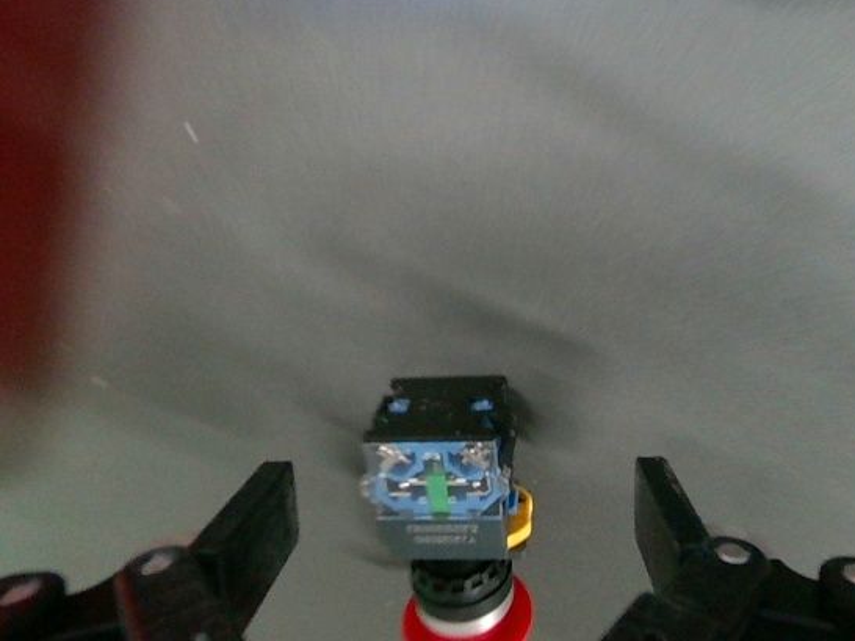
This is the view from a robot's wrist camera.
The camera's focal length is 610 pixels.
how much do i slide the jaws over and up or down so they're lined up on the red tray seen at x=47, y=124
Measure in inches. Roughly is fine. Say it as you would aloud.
Left: four inches; up: four inches
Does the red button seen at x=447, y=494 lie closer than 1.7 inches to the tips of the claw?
Yes
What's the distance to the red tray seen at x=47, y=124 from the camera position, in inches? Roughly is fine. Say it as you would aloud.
Six inches
